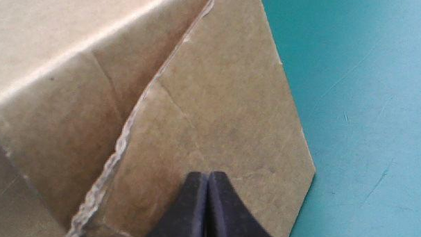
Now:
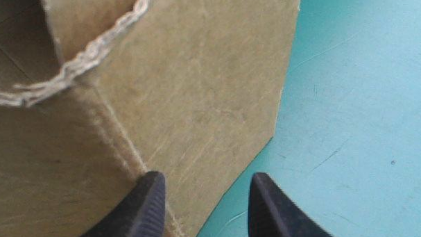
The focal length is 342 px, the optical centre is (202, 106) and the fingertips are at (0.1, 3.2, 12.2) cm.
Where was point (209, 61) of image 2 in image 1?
[209, 146]
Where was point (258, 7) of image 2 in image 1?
[237, 84]
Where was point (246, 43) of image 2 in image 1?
[240, 114]
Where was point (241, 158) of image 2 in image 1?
[288, 206]
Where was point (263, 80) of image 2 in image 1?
[276, 133]
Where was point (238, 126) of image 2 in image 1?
[269, 180]
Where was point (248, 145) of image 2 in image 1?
[290, 192]
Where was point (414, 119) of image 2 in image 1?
out of view
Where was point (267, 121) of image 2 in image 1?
[300, 162]
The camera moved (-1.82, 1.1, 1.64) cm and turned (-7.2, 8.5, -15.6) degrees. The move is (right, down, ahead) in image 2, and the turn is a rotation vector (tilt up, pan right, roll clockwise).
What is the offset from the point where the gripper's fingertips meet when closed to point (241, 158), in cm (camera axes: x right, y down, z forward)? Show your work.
In image 1: (288, 206)
Lens distortion: small
With the camera's turn undone = (288, 206) rotated by (7.2, -8.5, 15.6) degrees = (212, 171)
Parallax in x = 212 - 241 = -29 px
Pixels from centre = 212 - 202 = 10 px
Depth = (focal length * move right - pixels from centre * move ahead) / parallax = (342 * (-1.82) - 10 * 1.64) / (-29) = (-622.44 - 16.4) / (-29) = -638.84 / (-29) = 22.0 cm
Right of the camera = (x - centre x) * depth / focal length = (241 - 202) * 22.0 / 342 = 2.5 cm
Down from the camera = (y - centre y) * depth / focal length = (158 - 106) * 22.0 / 342 = 3.3 cm
Offset = (right, down, depth) - fingertips = (2.5, 3.3, 22.0) - (0.1, 3.2, 12.2) = (2.4, 0.1, 9.8) cm
Would closing now pinch that exact spot? no
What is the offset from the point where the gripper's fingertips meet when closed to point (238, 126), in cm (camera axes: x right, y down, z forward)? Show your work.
In image 1: (269, 180)
Lens distortion: small
With the camera's turn undone = (269, 180) rotated by (7.2, -8.5, 15.6) degrees = (201, 144)
Parallax in x = 201 - 238 = -37 px
Pixels from centre = 201 - 202 = -1 px
Depth = (focal length * move right - pixels from centre * move ahead) / parallax = (342 * (-1.82) - (-1) * 1.64) / (-37) = (-622.44 - (-1.64)) / (-37) = -620.8 / (-37) = 16.8 cm
Right of the camera = (x - centre x) * depth / focal length = (238 - 202) * 16.8 / 342 = 1.8 cm
Down from the camera = (y - centre y) * depth / focal length = (126 - 106) * 16.8 / 342 = 1.0 cm
Offset = (right, down, depth) - fingertips = (1.8, 1.0, 16.8) - (0.1, 3.2, 12.2) = (1.7, -2.2, 4.6) cm
Would closing now pinch that exact spot? no
